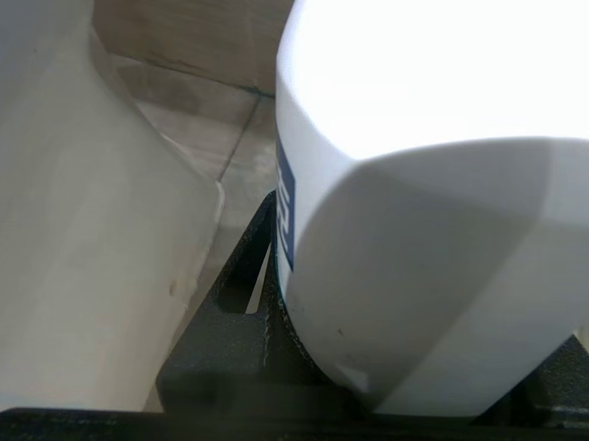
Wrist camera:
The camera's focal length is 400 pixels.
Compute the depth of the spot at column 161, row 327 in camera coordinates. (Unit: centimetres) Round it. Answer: 35 centimetres
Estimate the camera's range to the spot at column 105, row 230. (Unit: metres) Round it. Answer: 0.26 metres
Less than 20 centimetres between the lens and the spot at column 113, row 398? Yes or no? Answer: no
